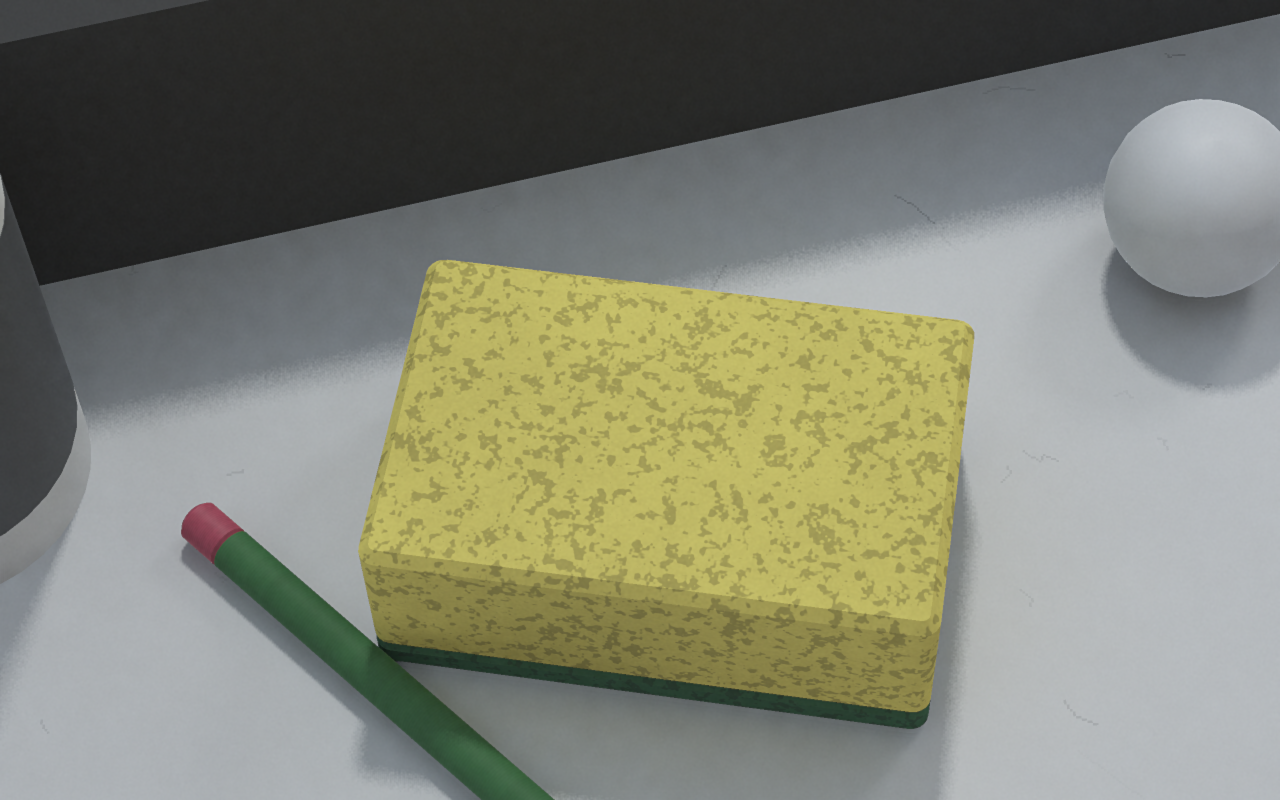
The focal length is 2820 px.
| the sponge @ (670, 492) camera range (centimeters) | 51 |
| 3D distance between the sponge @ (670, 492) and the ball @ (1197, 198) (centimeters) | 12 |
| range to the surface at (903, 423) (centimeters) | 52 |
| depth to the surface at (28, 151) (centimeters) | 55 |
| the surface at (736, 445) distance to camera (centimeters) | 52 |
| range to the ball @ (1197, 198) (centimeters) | 55 |
